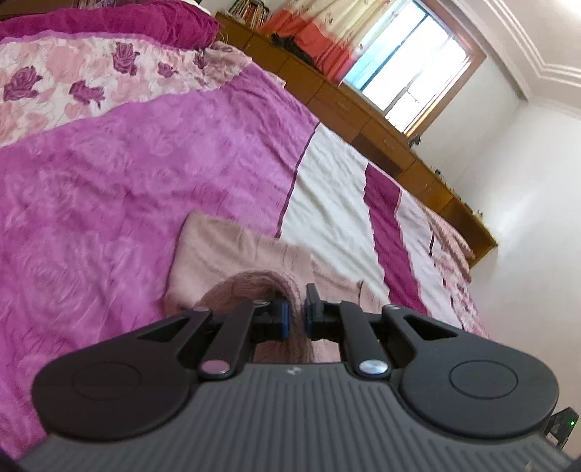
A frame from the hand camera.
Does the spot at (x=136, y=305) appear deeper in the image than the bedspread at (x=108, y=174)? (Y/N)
N.
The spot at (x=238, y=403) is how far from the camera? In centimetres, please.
Depth: 4.7 cm.
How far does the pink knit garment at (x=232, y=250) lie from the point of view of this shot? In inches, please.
It's 14.4 in away.
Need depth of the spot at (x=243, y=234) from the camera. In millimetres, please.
I'd say 407 mm.
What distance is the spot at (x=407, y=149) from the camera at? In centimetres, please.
It's about 241.1 cm away.
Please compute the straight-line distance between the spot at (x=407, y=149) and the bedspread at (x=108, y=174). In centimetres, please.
My estimate is 258.6 cm.
